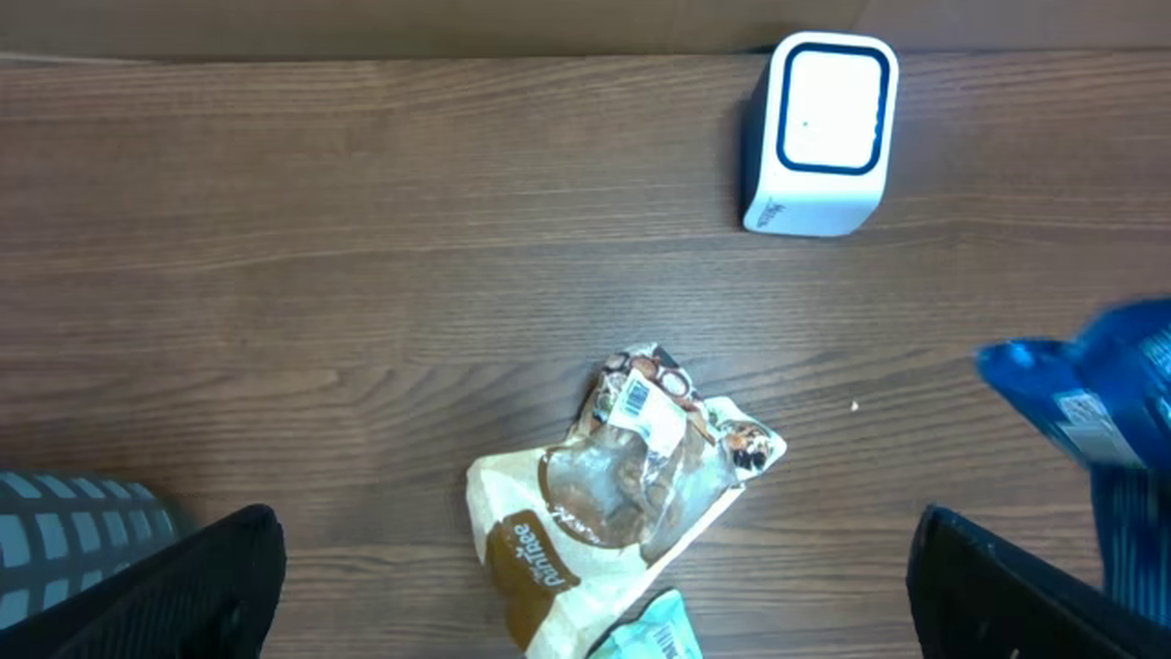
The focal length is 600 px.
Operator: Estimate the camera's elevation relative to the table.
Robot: 43.4 centimeters
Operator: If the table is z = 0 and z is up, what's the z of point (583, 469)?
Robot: 3.8 centimeters
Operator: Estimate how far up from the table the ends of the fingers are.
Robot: 33.4 centimeters
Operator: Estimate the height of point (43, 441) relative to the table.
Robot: 0.0 centimeters
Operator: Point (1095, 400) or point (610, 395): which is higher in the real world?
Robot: Point (1095, 400)
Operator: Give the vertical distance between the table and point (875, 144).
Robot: 7.1 centimeters
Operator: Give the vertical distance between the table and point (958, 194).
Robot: 0.0 centimeters
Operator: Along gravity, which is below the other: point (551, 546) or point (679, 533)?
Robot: Point (679, 533)
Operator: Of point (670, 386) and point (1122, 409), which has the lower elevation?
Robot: Point (670, 386)
